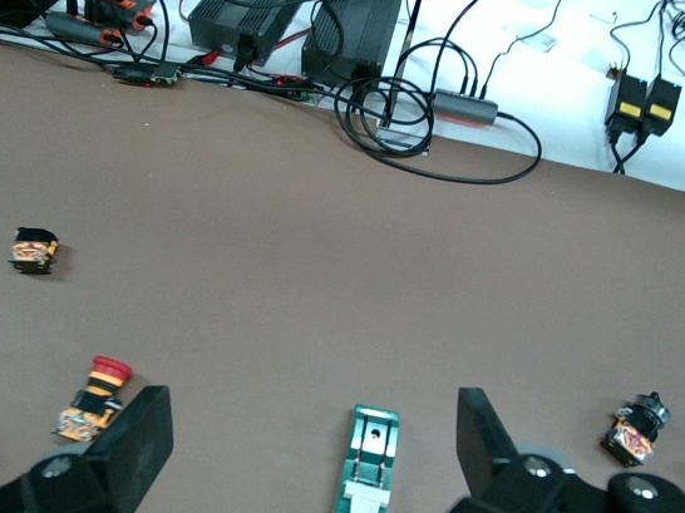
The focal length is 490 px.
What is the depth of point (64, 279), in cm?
52.9
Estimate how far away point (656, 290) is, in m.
0.592
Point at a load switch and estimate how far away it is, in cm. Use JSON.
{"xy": [369, 464], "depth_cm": 42.5}
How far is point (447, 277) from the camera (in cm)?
57.5
